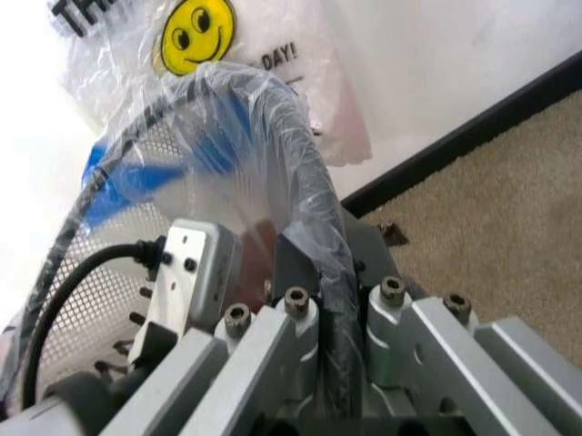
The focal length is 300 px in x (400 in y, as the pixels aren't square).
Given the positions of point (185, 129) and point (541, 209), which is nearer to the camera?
point (185, 129)

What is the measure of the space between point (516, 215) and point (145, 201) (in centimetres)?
49.9

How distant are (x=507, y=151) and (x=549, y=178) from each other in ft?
0.222

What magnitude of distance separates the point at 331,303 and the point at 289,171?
42 millimetres

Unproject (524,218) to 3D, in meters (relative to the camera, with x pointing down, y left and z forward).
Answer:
(-0.001, -0.346, 0.430)

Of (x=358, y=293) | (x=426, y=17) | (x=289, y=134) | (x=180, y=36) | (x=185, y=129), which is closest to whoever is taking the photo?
(x=358, y=293)

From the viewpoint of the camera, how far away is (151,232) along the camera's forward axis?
202mm

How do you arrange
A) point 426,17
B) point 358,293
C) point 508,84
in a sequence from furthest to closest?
point 508,84 → point 426,17 → point 358,293

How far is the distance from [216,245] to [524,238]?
0.459 meters

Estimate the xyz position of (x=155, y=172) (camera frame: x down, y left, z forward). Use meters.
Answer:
(-0.023, 0.085, 0.188)

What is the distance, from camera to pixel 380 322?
0.275ft

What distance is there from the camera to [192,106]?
0.519 feet

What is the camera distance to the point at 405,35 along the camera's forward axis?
1.332 ft

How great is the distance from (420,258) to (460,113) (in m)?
0.190

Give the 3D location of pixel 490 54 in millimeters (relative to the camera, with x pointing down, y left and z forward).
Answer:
(-184, -299, 433)

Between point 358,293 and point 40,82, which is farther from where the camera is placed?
point 40,82

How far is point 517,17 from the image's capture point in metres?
0.409

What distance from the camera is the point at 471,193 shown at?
488 mm

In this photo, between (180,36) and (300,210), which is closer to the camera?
(300,210)

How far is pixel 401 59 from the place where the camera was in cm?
42.3

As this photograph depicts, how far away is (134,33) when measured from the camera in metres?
0.341

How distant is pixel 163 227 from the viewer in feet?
0.670

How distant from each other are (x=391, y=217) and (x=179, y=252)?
46.2cm
